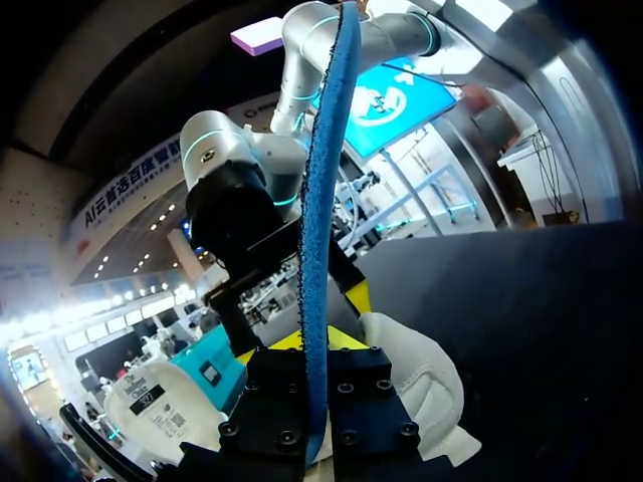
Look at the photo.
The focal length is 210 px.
How far does the camera sit from the spot at pixel (432, 129) in cm? Number only. -> 145
Find the depth of the spot at pixel (157, 291). In cm, please. Number only. -> 534
Figure out the depth difference between the spot at pixel (430, 118) and the closer spot at pixel (459, 374)
In cm, please. Number only. -> 110
Could you estimate how far the spot at pixel (489, 176) is from the camera in cm? Number only. -> 127
Estimate the camera's range to the spot at pixel (212, 322). In cm, please. Number only. -> 236
How far from the camera would you say the spot at pixel (256, 239) is in cm? Number only. -> 18
